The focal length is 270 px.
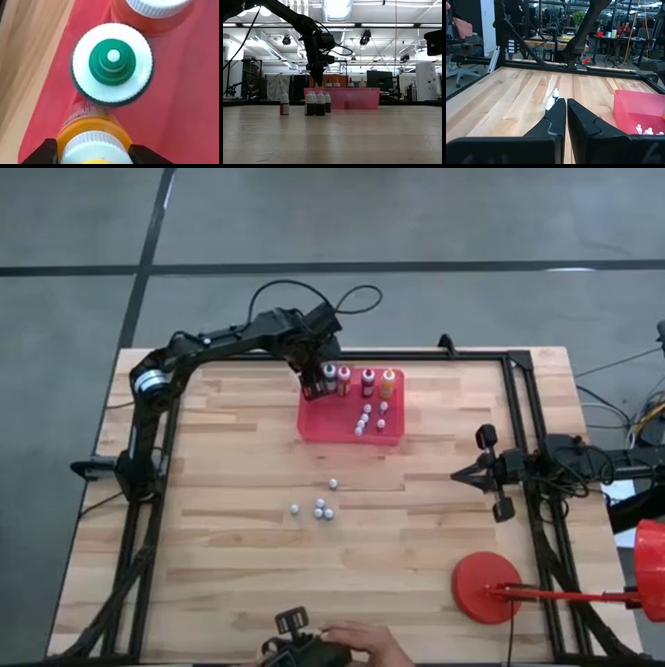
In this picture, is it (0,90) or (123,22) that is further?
(0,90)

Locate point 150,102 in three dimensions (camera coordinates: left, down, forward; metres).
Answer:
(-0.028, 0.014, 0.192)

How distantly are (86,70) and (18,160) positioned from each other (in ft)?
0.419

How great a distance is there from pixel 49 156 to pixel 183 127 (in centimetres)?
12.7

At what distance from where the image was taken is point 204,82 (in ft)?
0.629

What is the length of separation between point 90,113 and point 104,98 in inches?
1.09

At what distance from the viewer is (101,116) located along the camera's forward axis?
0.383 feet

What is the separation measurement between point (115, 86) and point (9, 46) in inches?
4.95

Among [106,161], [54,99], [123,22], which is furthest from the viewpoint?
[54,99]

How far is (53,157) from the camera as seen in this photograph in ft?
0.277

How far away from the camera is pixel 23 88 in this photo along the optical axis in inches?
7.57

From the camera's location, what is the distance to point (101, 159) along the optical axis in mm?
88

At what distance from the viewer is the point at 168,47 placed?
19.2 cm

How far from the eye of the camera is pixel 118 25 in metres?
0.095

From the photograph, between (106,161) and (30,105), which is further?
(30,105)

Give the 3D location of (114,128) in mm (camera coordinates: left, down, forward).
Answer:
(-2, 18, 109)

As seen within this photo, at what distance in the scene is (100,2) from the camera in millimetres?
184

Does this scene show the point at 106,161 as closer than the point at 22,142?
Yes

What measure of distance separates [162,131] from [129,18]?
106 mm

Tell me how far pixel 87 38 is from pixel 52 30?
0.344 feet

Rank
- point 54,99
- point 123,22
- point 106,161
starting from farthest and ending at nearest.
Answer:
1. point 54,99
2. point 123,22
3. point 106,161

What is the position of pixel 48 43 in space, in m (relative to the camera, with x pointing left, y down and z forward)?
(0.043, -0.027, 0.192)

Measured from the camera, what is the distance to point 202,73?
19.2 cm
